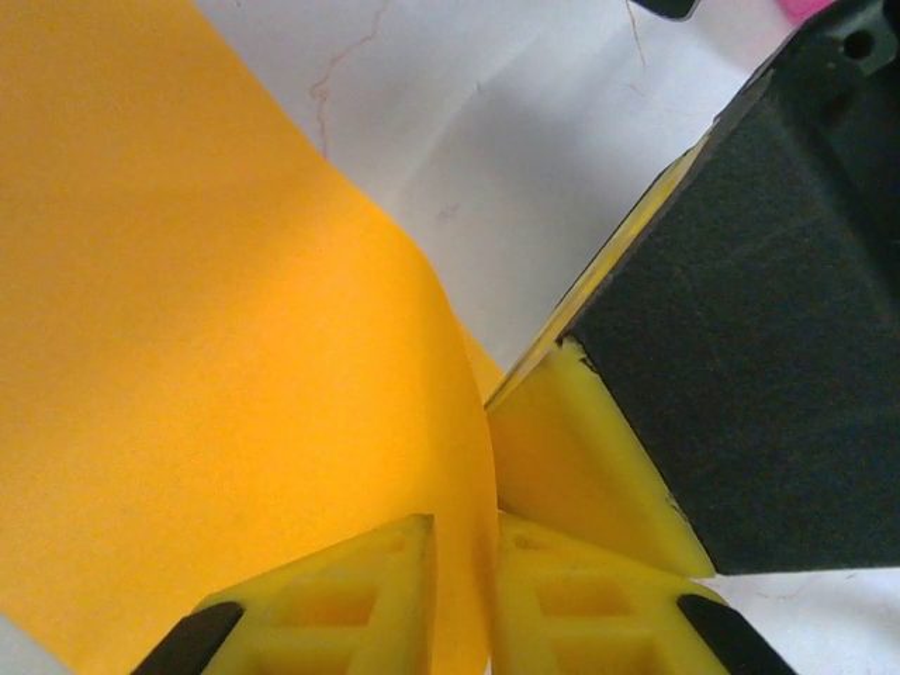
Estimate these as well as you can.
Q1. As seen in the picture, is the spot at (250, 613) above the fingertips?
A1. No.

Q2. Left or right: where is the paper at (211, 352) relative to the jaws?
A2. Looks like left.

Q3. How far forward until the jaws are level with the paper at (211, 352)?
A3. Looks like 2.7 cm.

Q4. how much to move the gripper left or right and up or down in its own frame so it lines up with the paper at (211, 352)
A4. It's 4.9 cm to the left and 2.2 cm up.

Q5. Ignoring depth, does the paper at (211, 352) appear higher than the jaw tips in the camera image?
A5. Yes.

